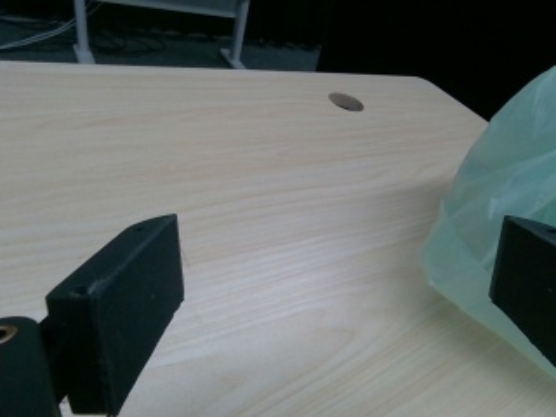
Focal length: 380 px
The estimated depth of the spot at (381, 191) from the camera is 36.0 centimeters.
The spot at (395, 296) is at a depth of 26.5 centimeters.
The camera is separated from the spot at (186, 204) by 28.8 centimeters.
Seen from the camera, the spot at (98, 122) lies further off than the spot at (7, 185) by about 7.5 centimeters.
Seen from the camera, the spot at (264, 119) lies at a depth of 41.2 centimeters.
From where the picture was taken, the spot at (72, 351) is about 6.4 centimeters away.
